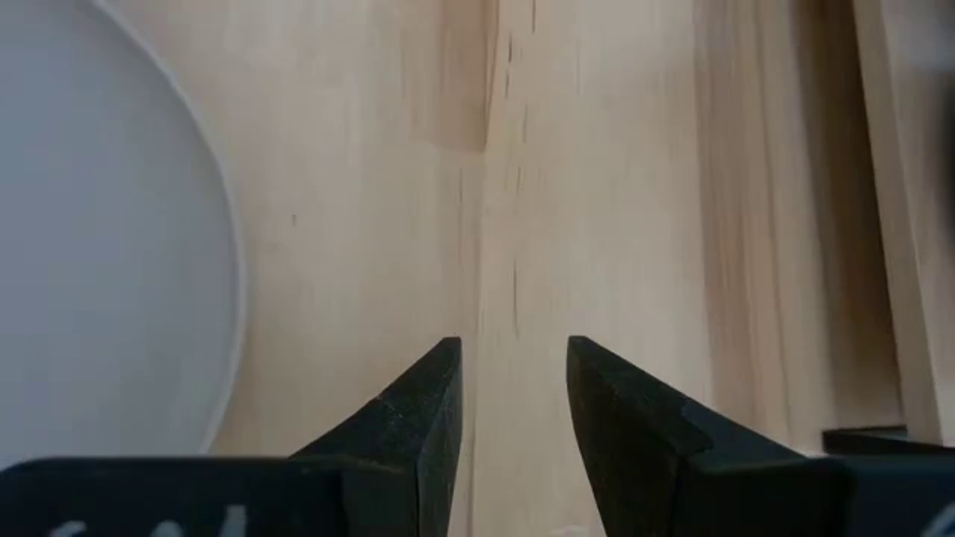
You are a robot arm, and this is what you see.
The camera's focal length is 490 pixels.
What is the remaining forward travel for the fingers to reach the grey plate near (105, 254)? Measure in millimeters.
Around 27 millimeters forward.

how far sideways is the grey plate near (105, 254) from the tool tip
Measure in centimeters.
Estimate: 11.1 centimeters to the left.

